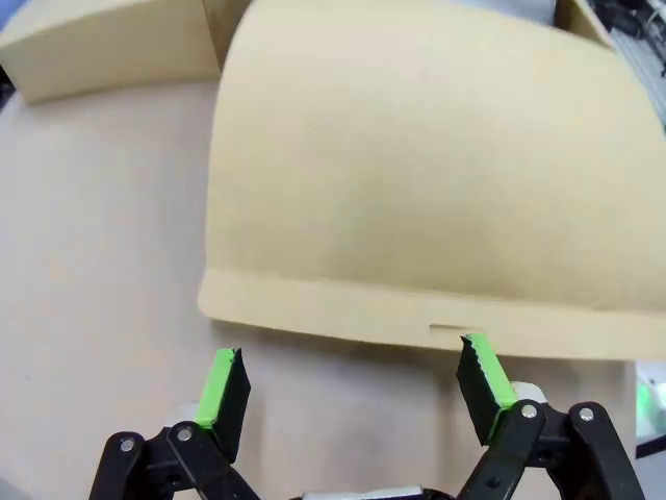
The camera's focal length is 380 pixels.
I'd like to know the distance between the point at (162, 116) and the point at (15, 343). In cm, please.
20.3 cm

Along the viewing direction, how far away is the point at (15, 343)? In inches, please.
7.3 in

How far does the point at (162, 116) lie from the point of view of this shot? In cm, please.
26.2 cm

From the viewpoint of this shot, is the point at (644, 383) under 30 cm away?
Yep

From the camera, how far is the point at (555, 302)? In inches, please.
5.5 in

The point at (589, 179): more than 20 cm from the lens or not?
Nope

